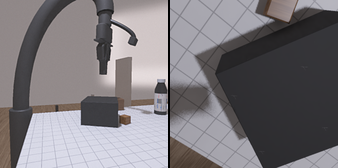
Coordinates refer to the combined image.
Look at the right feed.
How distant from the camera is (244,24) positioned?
0.250 metres

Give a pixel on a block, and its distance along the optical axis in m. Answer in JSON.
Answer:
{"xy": [281, 5], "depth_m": 0.221}

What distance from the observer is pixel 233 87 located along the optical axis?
19.4cm

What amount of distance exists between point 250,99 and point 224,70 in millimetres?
34

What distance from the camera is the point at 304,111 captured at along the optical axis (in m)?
0.205

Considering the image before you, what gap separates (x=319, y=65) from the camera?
191 millimetres

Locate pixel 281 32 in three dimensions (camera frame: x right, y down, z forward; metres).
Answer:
(0.028, -0.052, 0.232)

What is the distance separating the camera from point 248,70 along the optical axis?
189 millimetres

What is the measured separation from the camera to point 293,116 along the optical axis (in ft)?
0.676

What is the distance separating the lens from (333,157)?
12.48 inches

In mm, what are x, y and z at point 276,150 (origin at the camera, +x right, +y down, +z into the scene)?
(21, 65, 218)

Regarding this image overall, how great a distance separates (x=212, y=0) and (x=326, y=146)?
0.618 feet

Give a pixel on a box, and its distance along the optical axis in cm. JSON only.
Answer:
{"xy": [300, 87], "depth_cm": 19.7}

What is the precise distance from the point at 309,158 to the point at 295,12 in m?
0.198

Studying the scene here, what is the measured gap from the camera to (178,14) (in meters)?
0.243
